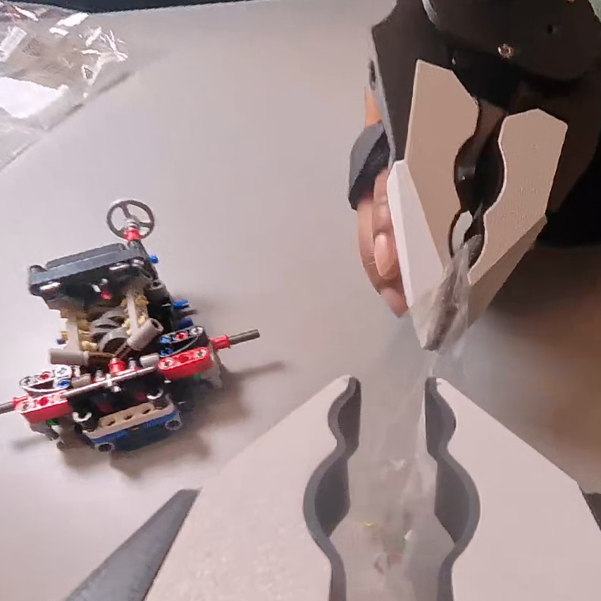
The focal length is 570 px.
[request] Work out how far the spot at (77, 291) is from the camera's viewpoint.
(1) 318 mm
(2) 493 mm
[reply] 1
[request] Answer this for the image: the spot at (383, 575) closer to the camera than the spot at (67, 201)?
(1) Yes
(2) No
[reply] 1
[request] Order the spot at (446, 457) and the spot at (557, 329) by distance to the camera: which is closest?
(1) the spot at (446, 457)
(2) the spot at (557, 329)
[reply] 1
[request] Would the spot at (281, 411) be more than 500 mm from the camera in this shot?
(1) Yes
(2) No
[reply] 2
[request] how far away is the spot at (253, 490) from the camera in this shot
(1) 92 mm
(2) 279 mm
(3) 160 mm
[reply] 1
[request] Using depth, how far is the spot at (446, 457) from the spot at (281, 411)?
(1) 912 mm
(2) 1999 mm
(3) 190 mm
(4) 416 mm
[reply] 3
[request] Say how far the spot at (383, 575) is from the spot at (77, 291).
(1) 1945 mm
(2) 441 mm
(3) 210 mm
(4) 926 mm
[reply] 3
